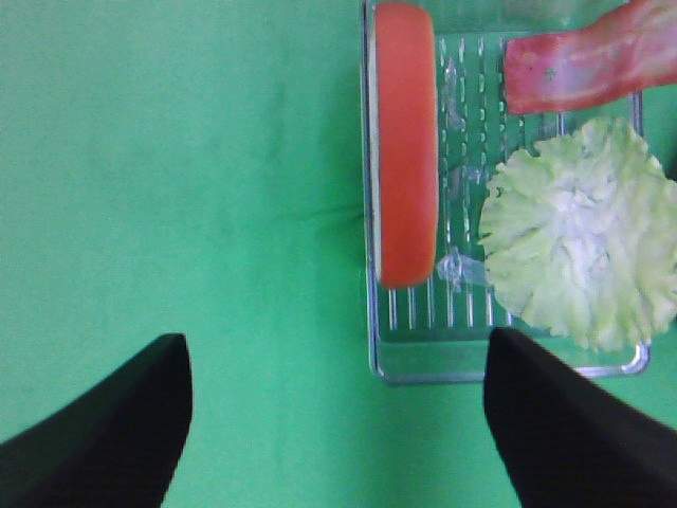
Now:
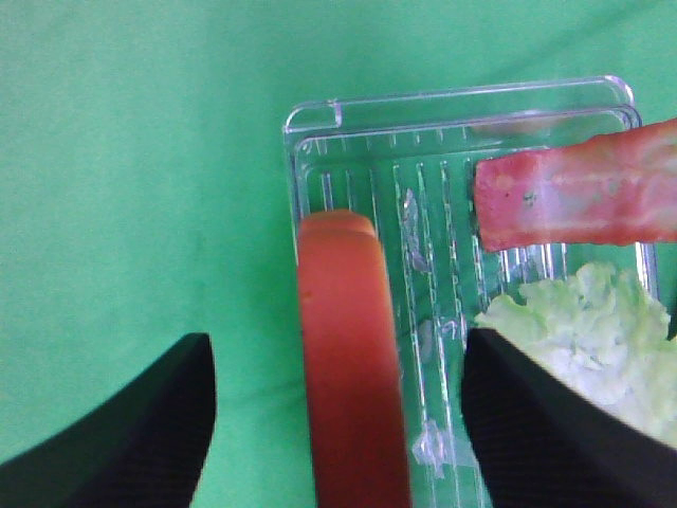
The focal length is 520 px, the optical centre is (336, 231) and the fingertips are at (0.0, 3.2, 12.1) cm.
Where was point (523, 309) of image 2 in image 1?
[536, 160]
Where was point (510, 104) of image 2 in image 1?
out of view
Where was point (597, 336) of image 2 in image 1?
[593, 177]
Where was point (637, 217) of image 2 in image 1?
[630, 71]
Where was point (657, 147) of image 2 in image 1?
[647, 10]
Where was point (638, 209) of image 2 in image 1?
[631, 64]
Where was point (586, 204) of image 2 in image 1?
[594, 73]
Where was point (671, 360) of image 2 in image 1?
[646, 180]
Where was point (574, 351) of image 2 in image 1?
[575, 193]
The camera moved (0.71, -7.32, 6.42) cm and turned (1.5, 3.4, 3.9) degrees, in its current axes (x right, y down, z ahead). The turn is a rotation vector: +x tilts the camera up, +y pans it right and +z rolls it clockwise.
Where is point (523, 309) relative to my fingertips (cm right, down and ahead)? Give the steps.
In image 1: (536, 160)
Lens distortion: small
With the camera's turn undone = (536, 160) rotated by (-1.5, -3.4, -3.9) degrees = (496, 163)
Shift in y = 163 − 309 = -146 px
Pixels from centre = 163 − 231 = -68 px
Depth = (focal length × move down − pixels from centre × move ahead) ÷ shift = (520 × (-7.32) − (-68) × 6.42) ÷ (-146) = (-3806.4 − (-436.56)) ÷ (-146) = -3369.84 ÷ (-146) = 23.1 cm
Right of the camera = (x − centre x) × depth ÷ focal length = (523 − 336) × 23.1 ÷ 520 = 8.3 cm
Down from the camera = (y − centre y) × depth ÷ focal length = (309 − 231) × 23.1 ÷ 520 = 3.5 cm
From the fingertips = (right, down, depth) − fingertips = (8.3, 3.5, 23.1) − (0.0, 3.2, 12.1) = (8.3, 0.3, 11.0) cm
Would the fingertips close on that exact spot? no
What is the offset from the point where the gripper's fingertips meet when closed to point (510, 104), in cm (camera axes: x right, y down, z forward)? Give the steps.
In image 1: out of view, so can't triangulate
Depth by eye ≈ 24.2 cm
Right of the camera = (x − centre x) × depth ÷ focal length = (510 − 336) × 24.2 ÷ 520 = 8.1 cm
Down from the camera = (y − centre y) × depth ÷ focal length = (104 − 231) × 24.2 ÷ 520 = -5.9 cm
From the fingertips = (right, down, depth) − fingertips = (8.1, -5.9, 24.2) − (0.0, 3.2, 12.1) = (8.1, -9.1, 12.1) cm
Would the fingertips close on that exact spot? no
